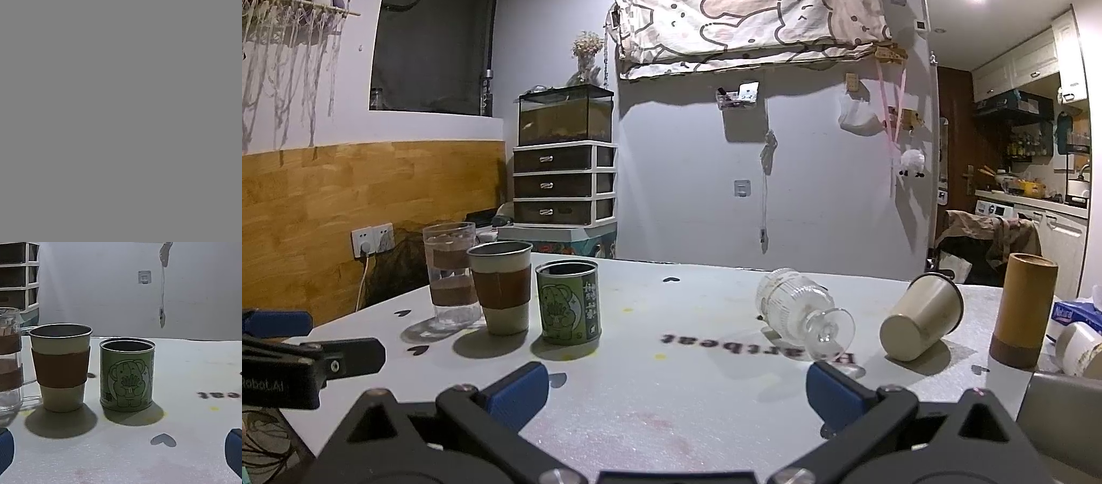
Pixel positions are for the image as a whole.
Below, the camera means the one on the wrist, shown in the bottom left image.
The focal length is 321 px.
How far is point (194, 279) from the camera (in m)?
1.325
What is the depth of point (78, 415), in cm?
40.1
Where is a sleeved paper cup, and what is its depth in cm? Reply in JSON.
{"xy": [60, 373], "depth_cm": 38.0}
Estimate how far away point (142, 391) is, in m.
0.412
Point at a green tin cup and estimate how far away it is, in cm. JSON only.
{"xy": [128, 380], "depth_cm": 40.2}
